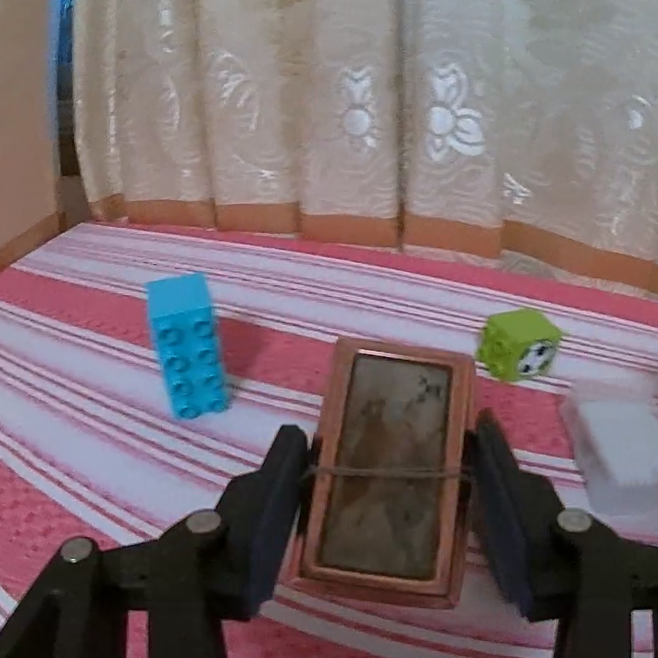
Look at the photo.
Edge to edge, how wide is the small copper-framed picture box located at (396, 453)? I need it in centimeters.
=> approx. 4cm
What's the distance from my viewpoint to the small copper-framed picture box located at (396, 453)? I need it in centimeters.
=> approx. 11cm
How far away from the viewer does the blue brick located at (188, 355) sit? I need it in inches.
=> approx. 8in
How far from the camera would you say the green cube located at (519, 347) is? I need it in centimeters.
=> approx. 25cm
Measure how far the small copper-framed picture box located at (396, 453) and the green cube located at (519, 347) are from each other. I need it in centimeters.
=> approx. 16cm
